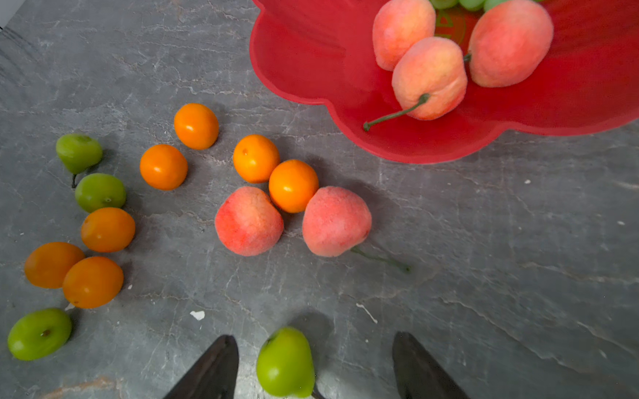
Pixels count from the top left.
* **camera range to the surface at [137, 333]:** 17.4 centimeters
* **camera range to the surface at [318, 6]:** 20.8 centimeters
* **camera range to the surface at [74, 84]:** 26.9 centimeters
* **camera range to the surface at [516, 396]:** 12.6 centimeters
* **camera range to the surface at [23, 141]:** 25.9 centimeters
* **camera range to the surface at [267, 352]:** 13.1 centimeters
